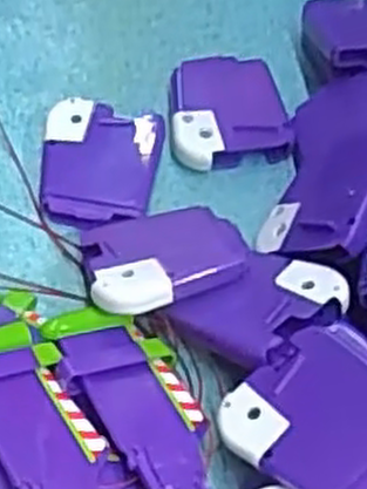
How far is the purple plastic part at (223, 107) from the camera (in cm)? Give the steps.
Edge pixels: (169, 115), (288, 115)
Real size ~ 5.4 cm
Apparent size = 288 - 169 = 119 px
Focal length ~ 910 px
Depth = focal length * real size / apparent size = 910 * 5.4 / 119 = 41.3 cm
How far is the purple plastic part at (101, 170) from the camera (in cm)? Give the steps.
Edge pixels: (83, 98), (83, 227)
Real size ~ 5.5 cm
Apparent size = 227 - 98 = 129 px
Depth = focal length * real size / apparent size = 910 * 5.5 / 129 = 38.8 cm
